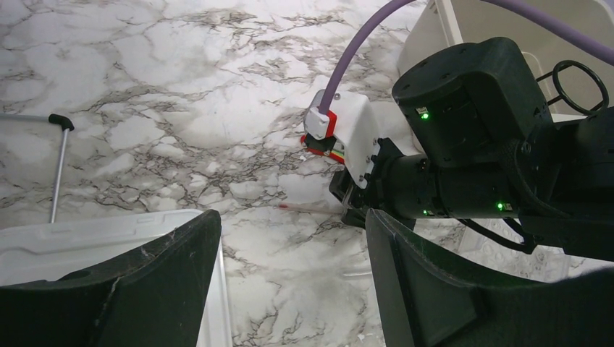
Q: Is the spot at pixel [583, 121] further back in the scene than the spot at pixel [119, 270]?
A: yes
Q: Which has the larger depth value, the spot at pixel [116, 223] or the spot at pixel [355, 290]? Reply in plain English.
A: Measured from the camera, the farther of the spot at pixel [116, 223] and the spot at pixel [355, 290] is the spot at pixel [355, 290].
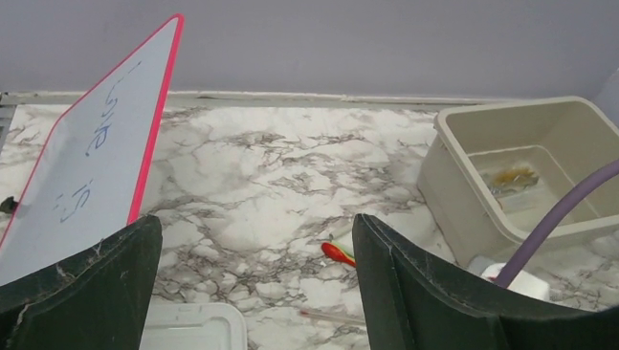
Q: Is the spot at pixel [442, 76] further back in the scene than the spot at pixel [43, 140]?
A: yes
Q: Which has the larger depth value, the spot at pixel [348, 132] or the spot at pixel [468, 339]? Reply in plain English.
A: Measured from the camera, the farther of the spot at pixel [348, 132] and the spot at pixel [468, 339] is the spot at pixel [348, 132].
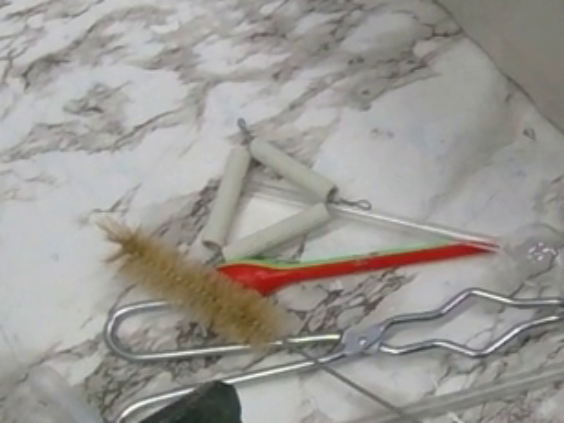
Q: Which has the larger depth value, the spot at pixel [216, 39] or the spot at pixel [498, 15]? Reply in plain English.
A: Measured from the camera, the farther of the spot at pixel [216, 39] and the spot at pixel [498, 15] is the spot at pixel [216, 39].
